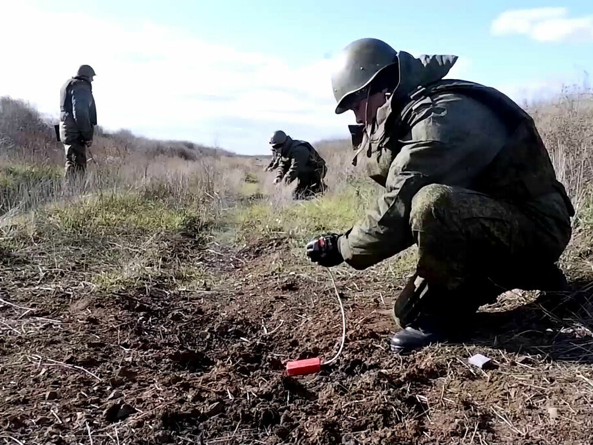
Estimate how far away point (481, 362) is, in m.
2.14
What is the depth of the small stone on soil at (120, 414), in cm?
186.3
